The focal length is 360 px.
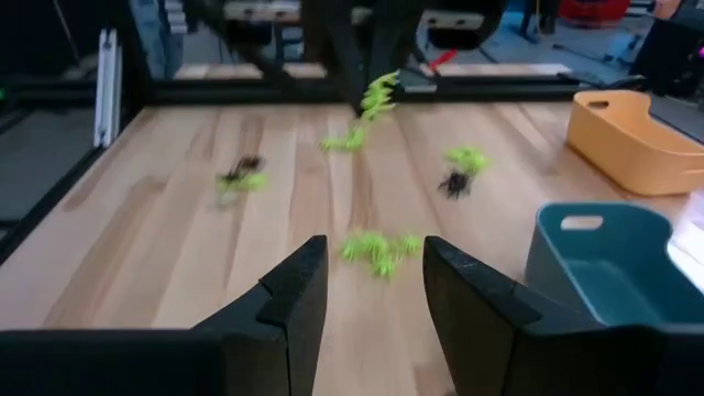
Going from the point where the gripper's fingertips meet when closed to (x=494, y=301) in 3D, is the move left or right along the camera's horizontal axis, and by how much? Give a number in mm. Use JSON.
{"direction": "right", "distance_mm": 17}

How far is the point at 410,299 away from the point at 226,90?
1.408 feet

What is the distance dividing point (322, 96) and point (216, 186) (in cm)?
24.0

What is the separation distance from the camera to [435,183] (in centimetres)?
39.2

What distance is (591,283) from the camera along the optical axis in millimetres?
281

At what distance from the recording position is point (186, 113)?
0.517 m

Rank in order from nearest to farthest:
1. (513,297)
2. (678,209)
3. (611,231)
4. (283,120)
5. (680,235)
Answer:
(513,297), (611,231), (680,235), (678,209), (283,120)

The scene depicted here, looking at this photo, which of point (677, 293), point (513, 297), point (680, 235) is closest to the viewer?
point (513, 297)

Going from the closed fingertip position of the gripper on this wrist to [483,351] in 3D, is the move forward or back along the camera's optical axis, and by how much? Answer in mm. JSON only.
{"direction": "back", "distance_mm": 38}

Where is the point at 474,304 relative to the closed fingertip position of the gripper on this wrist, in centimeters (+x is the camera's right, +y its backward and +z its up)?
(1.5, 3.5, -0.4)

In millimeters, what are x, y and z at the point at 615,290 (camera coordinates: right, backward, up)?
(206, -274, -74)

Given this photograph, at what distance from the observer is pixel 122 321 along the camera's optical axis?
0.250 metres

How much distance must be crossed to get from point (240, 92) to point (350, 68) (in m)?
0.379

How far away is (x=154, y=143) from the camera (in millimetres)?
446

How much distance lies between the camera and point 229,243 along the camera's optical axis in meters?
0.313

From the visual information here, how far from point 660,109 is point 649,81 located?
1.386 feet

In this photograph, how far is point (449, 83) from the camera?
0.583 metres

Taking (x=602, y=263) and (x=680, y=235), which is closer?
(x=602, y=263)

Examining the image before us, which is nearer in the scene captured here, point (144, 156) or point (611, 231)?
point (611, 231)

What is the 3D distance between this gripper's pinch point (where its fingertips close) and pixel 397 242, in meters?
0.212

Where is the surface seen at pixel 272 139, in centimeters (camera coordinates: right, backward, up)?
(-10.0, -46.3, 7.3)

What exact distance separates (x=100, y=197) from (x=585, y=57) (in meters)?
4.211

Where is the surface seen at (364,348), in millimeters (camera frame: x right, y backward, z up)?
(10, -239, -103)

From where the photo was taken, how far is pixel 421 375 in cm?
22.6

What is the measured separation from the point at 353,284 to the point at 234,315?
0.227m

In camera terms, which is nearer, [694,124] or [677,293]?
[677,293]

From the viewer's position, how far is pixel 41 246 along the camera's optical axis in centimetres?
30.4
